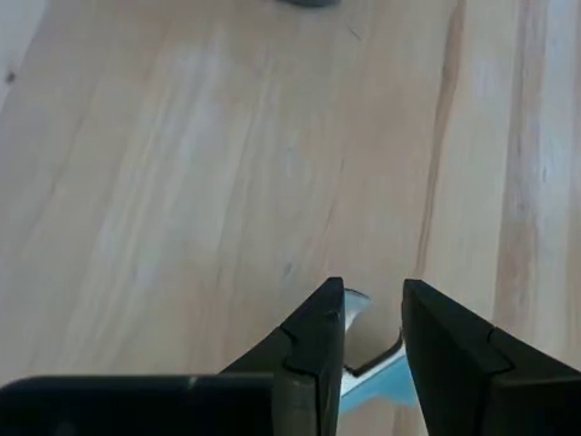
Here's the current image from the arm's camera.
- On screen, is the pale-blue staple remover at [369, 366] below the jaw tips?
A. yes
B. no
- A
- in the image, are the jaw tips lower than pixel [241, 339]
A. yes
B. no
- B
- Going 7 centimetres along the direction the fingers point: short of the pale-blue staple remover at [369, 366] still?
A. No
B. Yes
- A
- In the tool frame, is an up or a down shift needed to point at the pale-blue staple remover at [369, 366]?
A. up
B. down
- B
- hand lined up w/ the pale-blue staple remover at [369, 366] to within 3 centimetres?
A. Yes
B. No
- B
